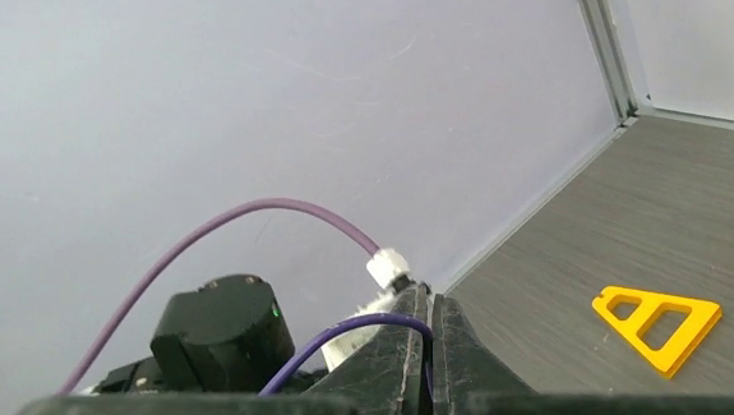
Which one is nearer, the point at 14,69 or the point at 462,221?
the point at 14,69

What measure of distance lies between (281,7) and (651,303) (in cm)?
53.9

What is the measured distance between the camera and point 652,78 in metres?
0.836

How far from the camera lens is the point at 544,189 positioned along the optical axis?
2.968ft

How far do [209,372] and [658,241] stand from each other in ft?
1.826

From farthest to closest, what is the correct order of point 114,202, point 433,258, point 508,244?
point 433,258, point 508,244, point 114,202

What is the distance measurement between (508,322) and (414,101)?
1.068ft

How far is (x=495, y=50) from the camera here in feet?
2.624

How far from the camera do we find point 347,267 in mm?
799

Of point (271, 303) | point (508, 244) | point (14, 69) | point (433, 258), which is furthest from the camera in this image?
point (433, 258)

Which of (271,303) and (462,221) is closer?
(271,303)

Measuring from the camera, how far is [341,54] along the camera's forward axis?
715 millimetres

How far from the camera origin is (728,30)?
0.672 meters

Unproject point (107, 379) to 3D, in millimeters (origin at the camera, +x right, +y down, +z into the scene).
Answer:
(-180, 121, 404)

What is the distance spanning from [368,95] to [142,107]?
0.267m

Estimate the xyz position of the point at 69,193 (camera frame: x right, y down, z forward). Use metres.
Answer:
(-0.317, -0.013, 0.640)

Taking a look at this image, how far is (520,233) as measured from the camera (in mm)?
800

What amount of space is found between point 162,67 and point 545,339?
20.84 inches

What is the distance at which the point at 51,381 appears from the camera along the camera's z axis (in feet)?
2.242

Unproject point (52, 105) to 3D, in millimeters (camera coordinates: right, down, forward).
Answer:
(-316, -102, 613)

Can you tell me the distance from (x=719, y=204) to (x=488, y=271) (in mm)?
312

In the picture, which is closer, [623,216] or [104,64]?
[104,64]

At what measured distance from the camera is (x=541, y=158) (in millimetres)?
888
